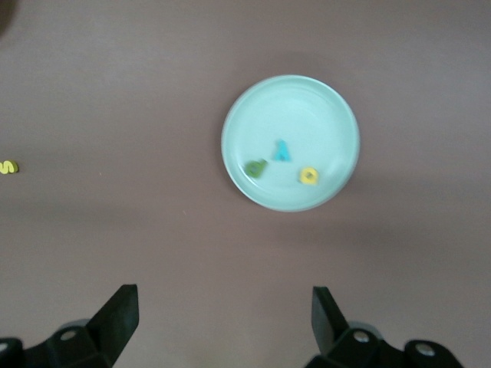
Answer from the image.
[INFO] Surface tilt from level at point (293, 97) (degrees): 12
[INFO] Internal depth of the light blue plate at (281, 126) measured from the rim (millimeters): 20
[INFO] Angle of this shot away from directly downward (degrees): 14
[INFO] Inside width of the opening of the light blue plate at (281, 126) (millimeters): 190
